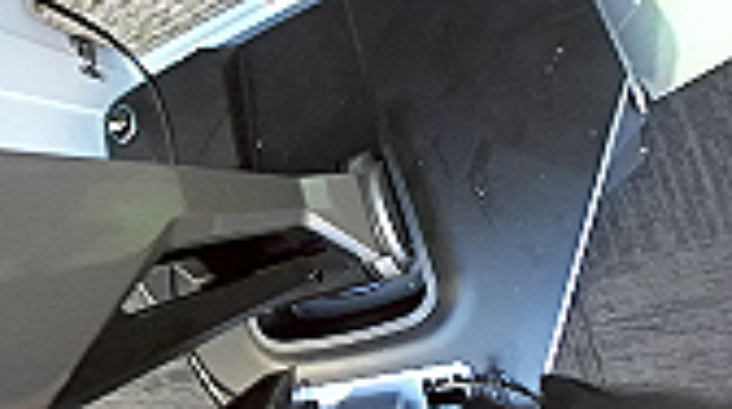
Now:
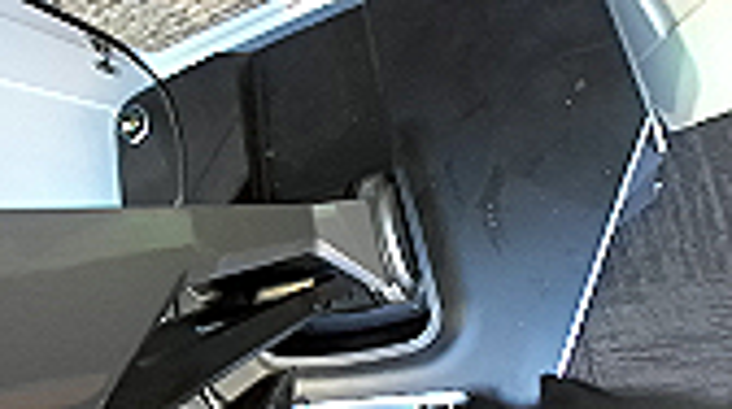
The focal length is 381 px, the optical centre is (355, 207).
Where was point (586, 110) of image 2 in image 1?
[566, 77]
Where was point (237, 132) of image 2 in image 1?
[225, 124]
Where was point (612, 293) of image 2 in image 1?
[605, 264]
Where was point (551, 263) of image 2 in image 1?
[541, 229]
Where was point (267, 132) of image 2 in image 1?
[255, 124]
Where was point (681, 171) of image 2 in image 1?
[667, 139]
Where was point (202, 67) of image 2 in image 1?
[188, 63]
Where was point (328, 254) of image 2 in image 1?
[315, 224]
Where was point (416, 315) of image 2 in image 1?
[412, 293]
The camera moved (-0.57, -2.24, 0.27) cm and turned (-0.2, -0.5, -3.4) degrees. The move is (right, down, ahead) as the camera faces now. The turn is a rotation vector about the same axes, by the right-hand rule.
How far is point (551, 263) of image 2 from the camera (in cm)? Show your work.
In image 1: (541, 229)
Lens distortion: small
Corrected for the turn = (541, 229) rotated by (0.2, 0.5, 3.4) degrees = (543, 239)
Shift in y = 239 - 263 = -24 px
Pixels from centre = 239 - 207 = 32 px
Depth = (focal length * move down - pixels from centre * move ahead) / shift = (381 * (-2.24) - 32 * 0.27) / (-24) = (-853.44 - 8.64) / (-24) = -862.08 / (-24) = 35.9 cm
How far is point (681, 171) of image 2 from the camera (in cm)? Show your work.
In image 1: (667, 139)
Lens distortion: small
Corrected for the turn = (667, 139) rotated by (0.2, 0.5, 3.4) degrees = (676, 156)
Shift in y = 156 - 171 = -15 px
Pixels from centre = 156 - 207 = -51 px
Depth = (focal length * move down - pixels from centre * move ahead) / shift = (381 * (-2.24) - (-51) * 0.27) / (-15) = (-853.44 - (-13.77)) / (-15) = -839.67 / (-15) = 56.0 cm
